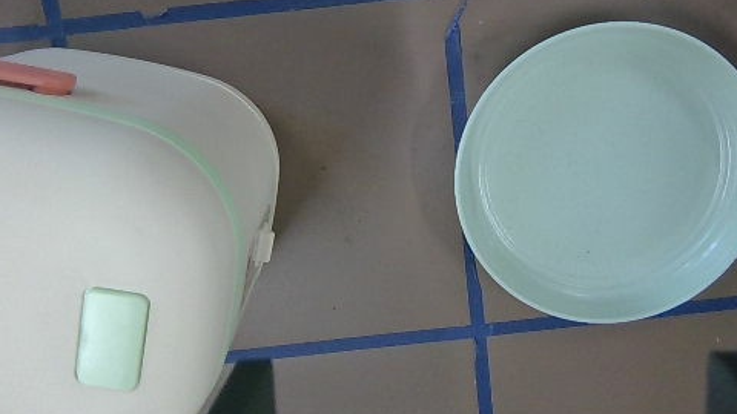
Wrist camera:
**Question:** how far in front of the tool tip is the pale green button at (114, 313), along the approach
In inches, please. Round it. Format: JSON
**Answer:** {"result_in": 5}

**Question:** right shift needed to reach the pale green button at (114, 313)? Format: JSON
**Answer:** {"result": false}

